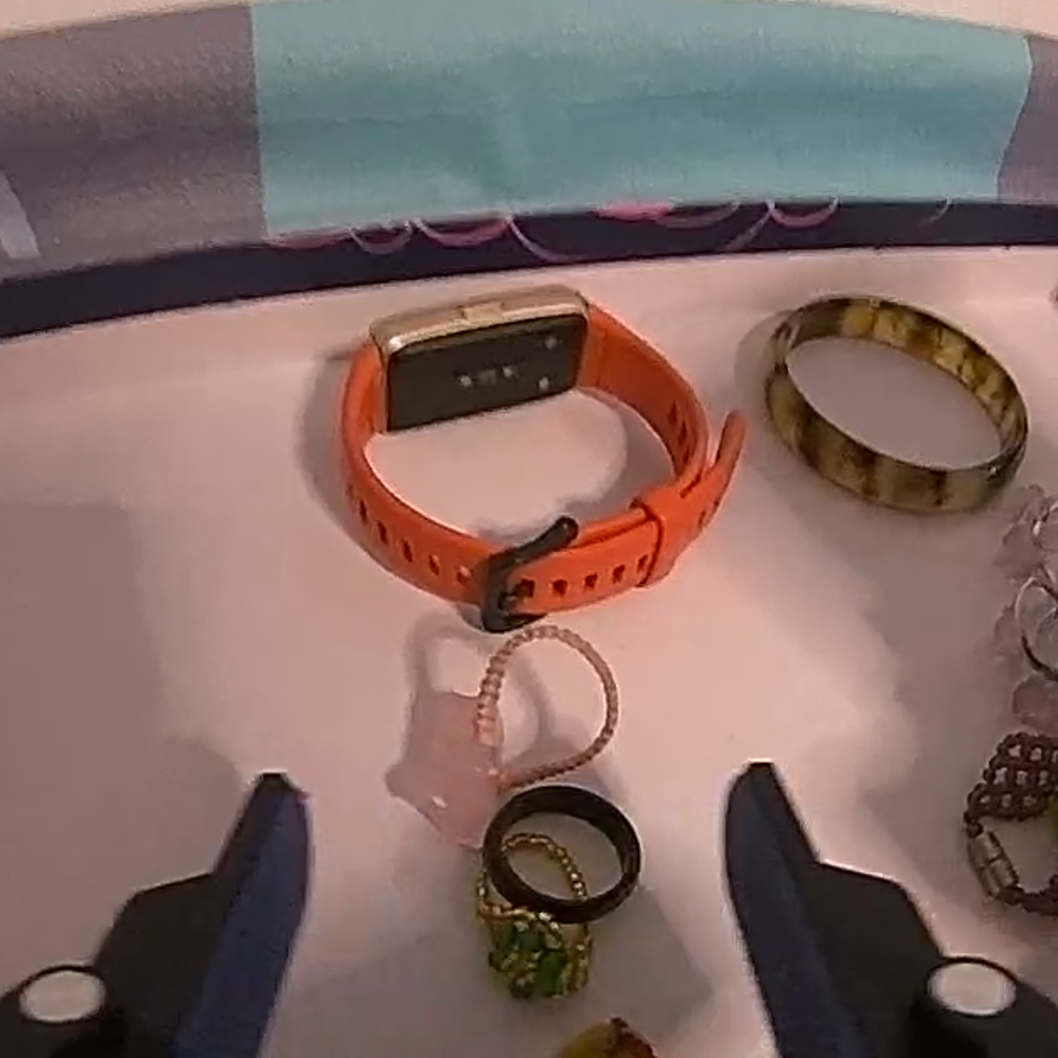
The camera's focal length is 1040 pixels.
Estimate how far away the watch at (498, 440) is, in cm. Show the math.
Actual span ≈ 6.7 cm
Endpoints: (367, 342), (671, 570)
Span in pixels = sqrt((671 - 367)^2 + (570 - 342)^2) = 380 px
Distance = focal length * actual span / span in pixels = 1040 * 6.7 / 380 = 18.3 cm
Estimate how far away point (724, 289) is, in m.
0.225
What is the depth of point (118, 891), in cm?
13.4
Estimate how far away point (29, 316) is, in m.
0.187
